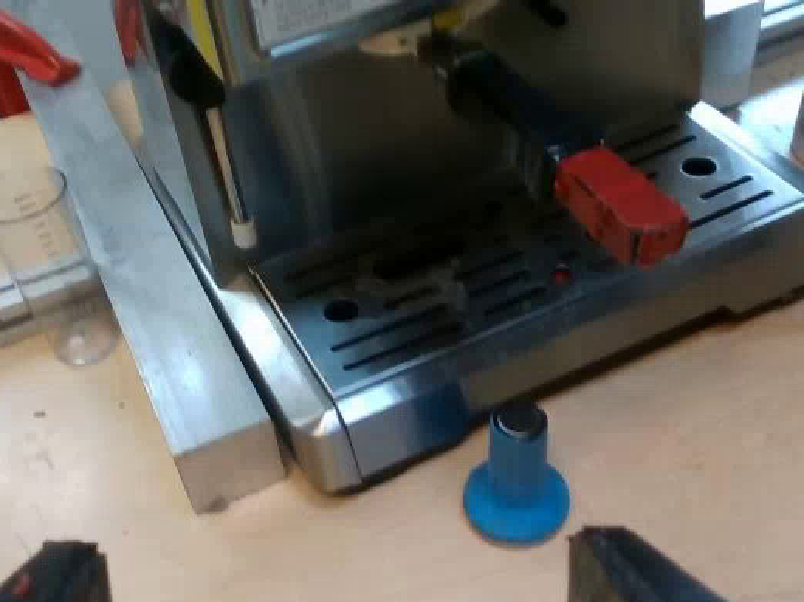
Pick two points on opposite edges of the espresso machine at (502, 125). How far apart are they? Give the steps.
Real size: about 32.3 cm
Edge pixels: (194, 264), (703, 36)
Apparent size = sqrt((703 - 194)^2 + (264 - 36)^2) = 558 px
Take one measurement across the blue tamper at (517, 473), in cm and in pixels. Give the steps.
Real size: about 4.2 cm
Edge pixels: (471, 473), (560, 473)
Apparent size = 560 - 471 = 89 px
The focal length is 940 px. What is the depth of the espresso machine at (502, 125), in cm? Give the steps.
Depth = focal length * real size / apparent size = 940 * 32.3 / 558 = 54.4 cm
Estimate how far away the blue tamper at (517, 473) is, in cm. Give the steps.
Depth = focal length * real size / apparent size = 940 * 4.2 / 89 = 44.4 cm
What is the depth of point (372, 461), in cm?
46.5
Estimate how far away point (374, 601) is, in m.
0.441
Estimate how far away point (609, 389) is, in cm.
50.7
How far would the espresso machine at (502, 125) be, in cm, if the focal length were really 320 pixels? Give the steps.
Depth = focal length * real size / apparent size = 320 * 32.3 / 558 = 18.5 cm
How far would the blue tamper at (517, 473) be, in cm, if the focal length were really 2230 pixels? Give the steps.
Depth = focal length * real size / apparent size = 2230 * 4.2 / 89 = 105.2 cm
